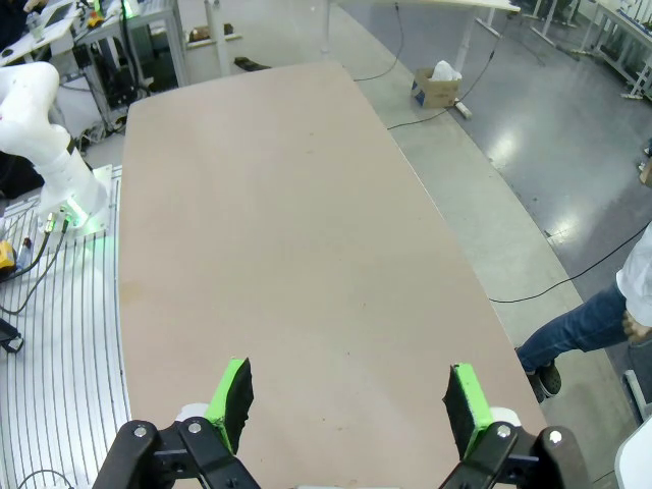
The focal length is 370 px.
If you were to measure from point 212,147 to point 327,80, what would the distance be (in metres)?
0.373

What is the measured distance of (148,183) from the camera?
27.12 inches

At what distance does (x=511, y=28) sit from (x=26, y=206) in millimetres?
4976

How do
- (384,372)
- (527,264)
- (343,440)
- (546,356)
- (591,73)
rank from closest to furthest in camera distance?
(343,440)
(384,372)
(546,356)
(527,264)
(591,73)

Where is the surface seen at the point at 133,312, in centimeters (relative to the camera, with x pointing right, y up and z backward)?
(-31.9, -9.2, -54.3)

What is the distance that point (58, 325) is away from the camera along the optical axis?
65.8 centimetres

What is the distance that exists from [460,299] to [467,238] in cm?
126.6

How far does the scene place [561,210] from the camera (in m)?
1.874

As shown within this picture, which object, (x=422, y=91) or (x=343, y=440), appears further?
(x=422, y=91)

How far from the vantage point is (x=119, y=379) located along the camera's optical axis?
613 mm

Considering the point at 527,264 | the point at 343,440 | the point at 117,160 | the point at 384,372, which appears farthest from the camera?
the point at 117,160

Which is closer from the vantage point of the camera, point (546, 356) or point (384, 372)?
point (384, 372)

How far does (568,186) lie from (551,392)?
1415 millimetres

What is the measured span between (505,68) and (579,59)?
5.586ft

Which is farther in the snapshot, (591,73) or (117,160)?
(591,73)

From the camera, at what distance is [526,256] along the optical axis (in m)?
1.692

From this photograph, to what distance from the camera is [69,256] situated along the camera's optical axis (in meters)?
0.750

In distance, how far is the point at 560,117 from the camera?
7.921ft

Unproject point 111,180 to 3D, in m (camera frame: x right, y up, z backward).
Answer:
(-0.596, 0.211, -0.876)

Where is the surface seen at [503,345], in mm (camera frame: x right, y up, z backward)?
(287, -144, -528)

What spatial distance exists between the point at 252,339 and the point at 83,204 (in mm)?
606

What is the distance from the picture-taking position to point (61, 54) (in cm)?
173.7

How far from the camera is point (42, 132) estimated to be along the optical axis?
0.545m
